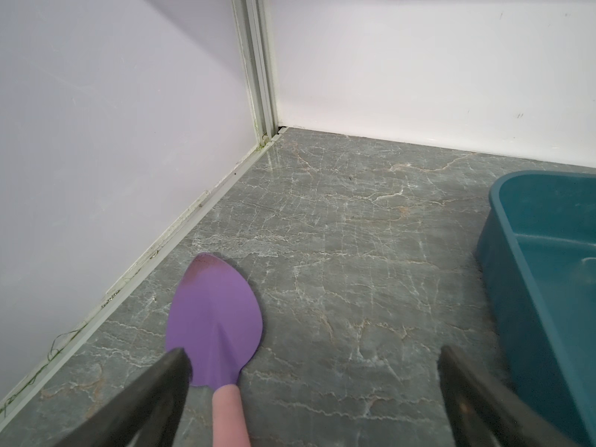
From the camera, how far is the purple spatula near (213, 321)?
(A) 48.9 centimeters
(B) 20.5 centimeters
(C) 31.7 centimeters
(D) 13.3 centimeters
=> B
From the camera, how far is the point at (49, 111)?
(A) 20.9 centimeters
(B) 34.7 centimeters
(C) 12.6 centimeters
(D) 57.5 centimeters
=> A
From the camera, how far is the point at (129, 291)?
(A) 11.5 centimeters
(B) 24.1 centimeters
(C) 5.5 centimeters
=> B
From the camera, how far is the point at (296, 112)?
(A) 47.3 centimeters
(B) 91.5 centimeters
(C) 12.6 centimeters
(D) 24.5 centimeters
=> A
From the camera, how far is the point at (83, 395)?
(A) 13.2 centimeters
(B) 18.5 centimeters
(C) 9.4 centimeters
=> B
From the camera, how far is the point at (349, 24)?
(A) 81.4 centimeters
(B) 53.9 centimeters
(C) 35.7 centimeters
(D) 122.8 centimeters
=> C
